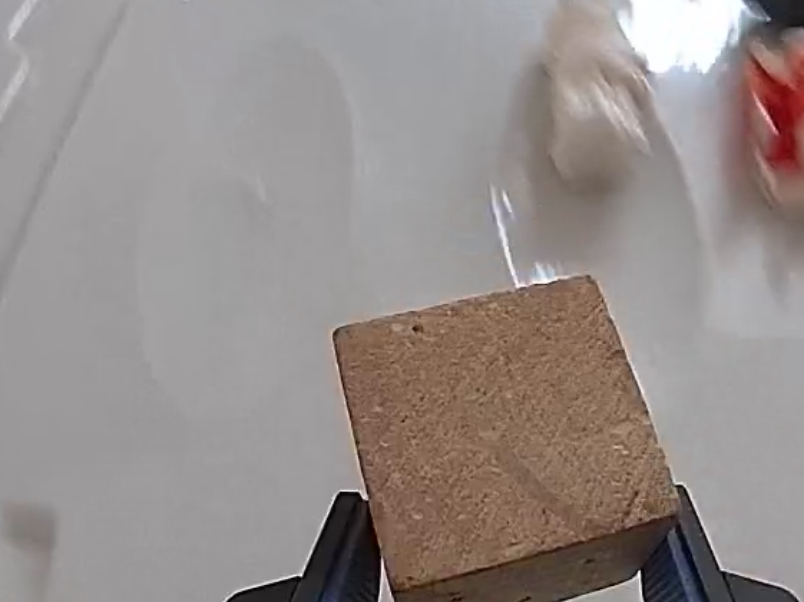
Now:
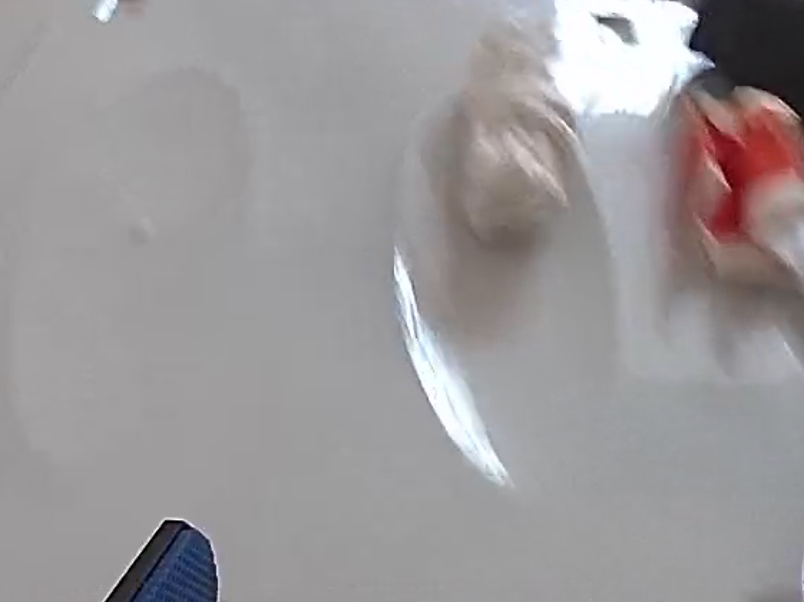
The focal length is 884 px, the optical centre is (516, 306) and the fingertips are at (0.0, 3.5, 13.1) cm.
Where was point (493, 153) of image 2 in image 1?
[580, 106]
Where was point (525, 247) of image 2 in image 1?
[611, 190]
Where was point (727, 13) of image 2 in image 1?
out of view
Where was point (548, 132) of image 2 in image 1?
[628, 84]
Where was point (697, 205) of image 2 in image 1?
[756, 146]
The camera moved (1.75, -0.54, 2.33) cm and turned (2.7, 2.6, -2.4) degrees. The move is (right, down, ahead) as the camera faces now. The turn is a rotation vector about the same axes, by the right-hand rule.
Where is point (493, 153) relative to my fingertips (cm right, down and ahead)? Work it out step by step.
Match in image 1: (580, 106)
Lens distortion: small
With the camera's turn undone = (580, 106) rotated by (-2.7, -2.6, 2.4) degrees = (547, 152)
Shift in x = 547 - 493 = 54 px
Pixels from centre = 547 - 516 = 31 px
Depth = (focal length × move right - pixels from centre × move ahead) / shift = (884 × 1.75 - 31 × 2.33) / 54 = (1547 - 72.23) / 54 = 1474.77 / 54 = 27.3 cm
Right of the camera = (x - centre x) × depth / focal length = (493 - 516) × 27.3 / 884 = -0.7 cm
Down from the camera = (y - centre y) × depth / focal length = (153 - 306) × 27.3 / 884 = -4.7 cm
Offset = (right, down, depth) - fingertips = (-0.7, -4.7, 27.3) - (0.0, 3.5, 13.1) = (-0.7, -8.2, 14.2) cm
Between the fingers? no
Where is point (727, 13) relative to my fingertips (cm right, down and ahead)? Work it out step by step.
Match in image 1: out of view, so can't triangulate
Depth by eye ≈ 33.5 cm
Right of the camera ≈ 8.5 cm
Down from the camera ≈ -11.8 cm
Offset = (right, down, depth) - fingertips = (8.5, -11.8, 33.5) - (0.0, 3.5, 13.1) = (8.5, -15.3, 20.4) cm
Between the fingers? no
